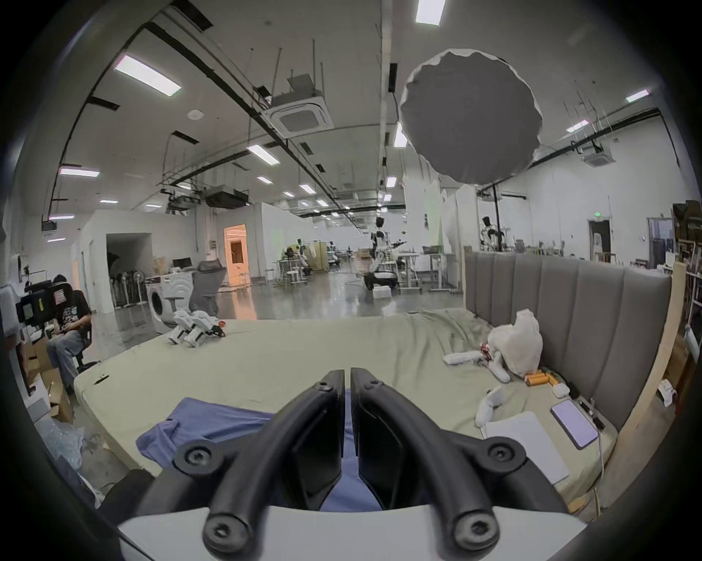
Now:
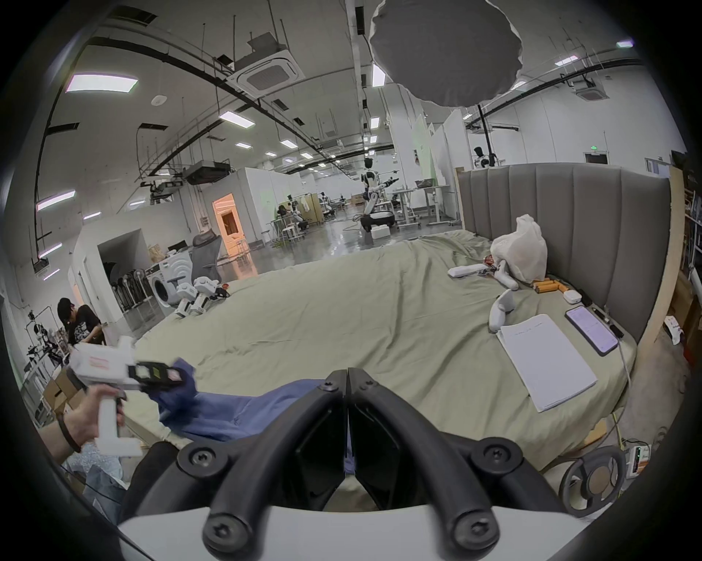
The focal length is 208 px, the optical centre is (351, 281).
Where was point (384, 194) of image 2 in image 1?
[391, 254]
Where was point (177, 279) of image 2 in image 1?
[175, 299]
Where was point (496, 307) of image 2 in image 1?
[485, 403]
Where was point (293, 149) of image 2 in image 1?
[310, 194]
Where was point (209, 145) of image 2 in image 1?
[233, 172]
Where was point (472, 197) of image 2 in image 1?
[477, 278]
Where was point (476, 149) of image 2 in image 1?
[484, 219]
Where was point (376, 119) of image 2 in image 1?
[393, 179]
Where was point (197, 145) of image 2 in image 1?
[222, 169]
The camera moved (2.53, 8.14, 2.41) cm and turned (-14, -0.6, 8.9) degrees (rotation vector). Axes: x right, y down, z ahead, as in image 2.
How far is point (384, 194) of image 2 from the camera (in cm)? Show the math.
In image 1: (391, 254)
Lens distortion: small
Corrected for the turn = (391, 254) rotated by (14, 0.6, -8.9) degrees = (387, 193)
Parallax in x = 387 - 384 = 3 px, too small to triangulate
Depth by eye ≈ 441.5 cm
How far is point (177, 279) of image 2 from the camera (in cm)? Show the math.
In image 1: (175, 299)
Lens distortion: too large to triangulate
Depth by eye ≈ 179.0 cm
